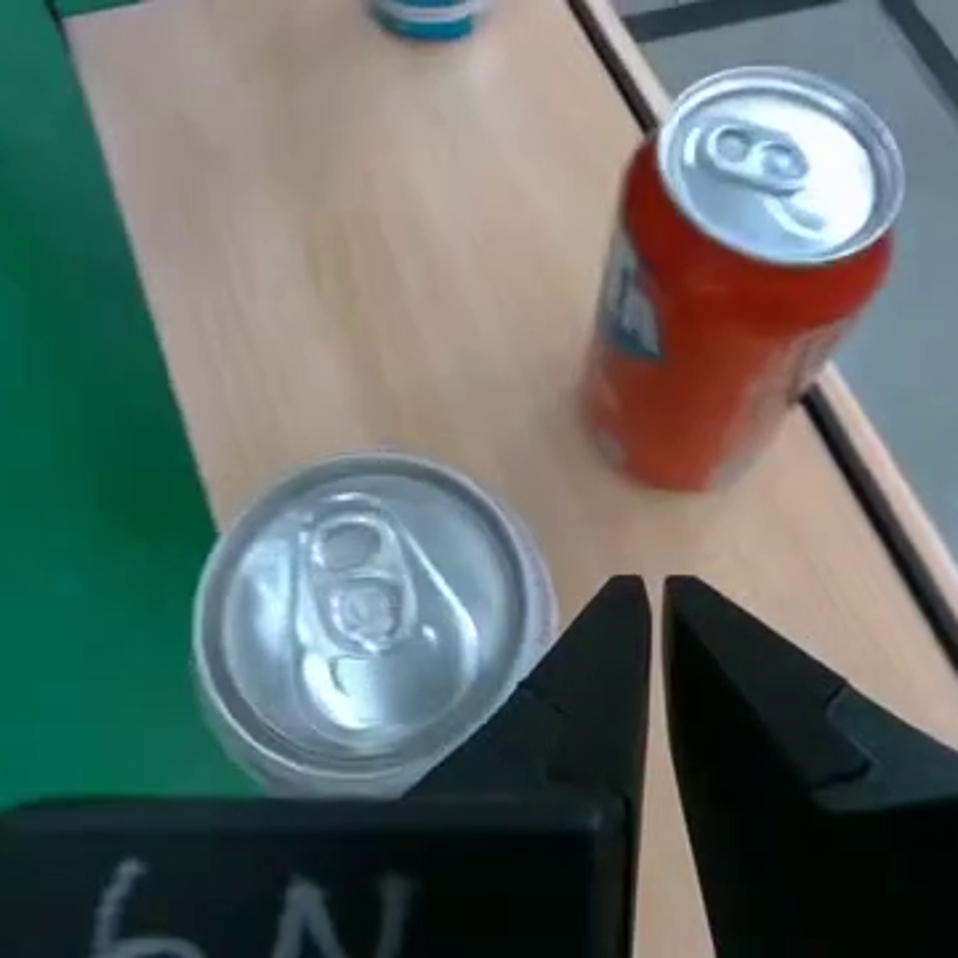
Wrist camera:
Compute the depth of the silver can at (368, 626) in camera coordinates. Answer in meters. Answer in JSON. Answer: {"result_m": 0.141}
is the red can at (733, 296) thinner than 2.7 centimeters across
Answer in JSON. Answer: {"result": false}
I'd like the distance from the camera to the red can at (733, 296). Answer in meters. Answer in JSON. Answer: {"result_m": 0.187}
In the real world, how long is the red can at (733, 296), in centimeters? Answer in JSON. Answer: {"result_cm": 12.3}
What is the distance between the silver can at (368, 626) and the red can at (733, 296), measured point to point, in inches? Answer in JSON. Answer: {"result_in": 4.0}
